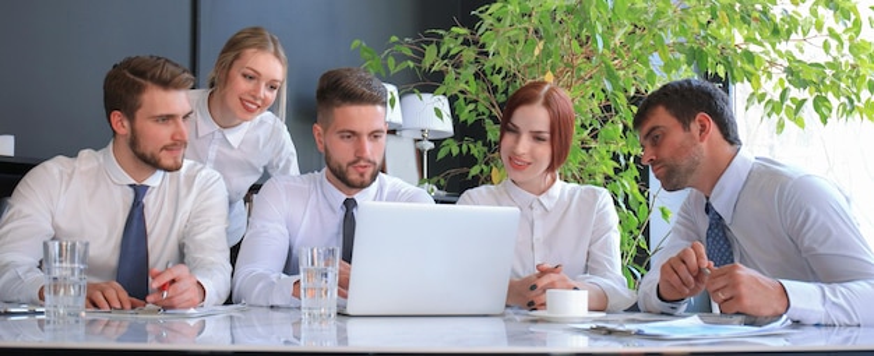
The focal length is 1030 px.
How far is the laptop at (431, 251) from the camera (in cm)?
205.1
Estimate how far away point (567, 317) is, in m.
2.02
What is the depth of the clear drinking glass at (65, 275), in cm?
174.6
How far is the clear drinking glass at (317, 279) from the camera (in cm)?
182.0
